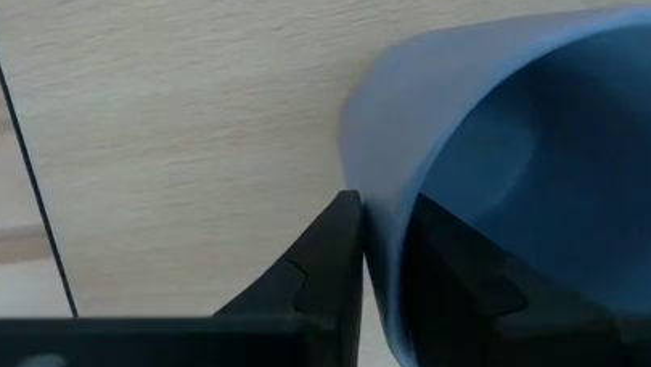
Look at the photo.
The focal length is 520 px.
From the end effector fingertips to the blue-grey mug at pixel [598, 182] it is eight centimetres.
